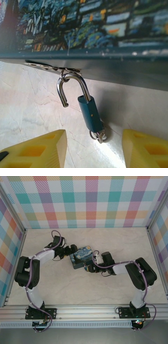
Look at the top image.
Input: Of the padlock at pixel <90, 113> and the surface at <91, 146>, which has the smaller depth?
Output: the padlock at pixel <90, 113>
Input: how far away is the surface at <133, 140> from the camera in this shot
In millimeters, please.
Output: 71 mm
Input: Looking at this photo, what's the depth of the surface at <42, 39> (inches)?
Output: 2.4 in
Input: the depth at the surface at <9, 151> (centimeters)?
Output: 6.7 cm
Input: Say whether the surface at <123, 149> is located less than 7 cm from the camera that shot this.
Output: no
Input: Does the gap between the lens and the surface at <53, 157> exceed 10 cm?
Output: no
